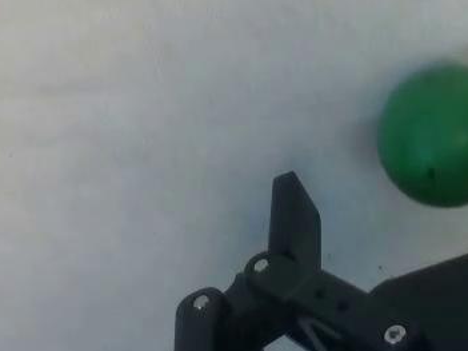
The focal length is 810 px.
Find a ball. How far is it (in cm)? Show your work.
Location: (448, 134)
Opposite edges: (448, 63), (448, 207)
Apparent size = 207 - 63 = 144 px
True size ~ 4.3 cm
Depth = focal length * true size / apparent size = 810 * 4.3 / 144 = 24.2 cm
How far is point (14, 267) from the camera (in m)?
0.331
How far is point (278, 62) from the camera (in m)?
0.262
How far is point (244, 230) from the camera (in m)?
0.308
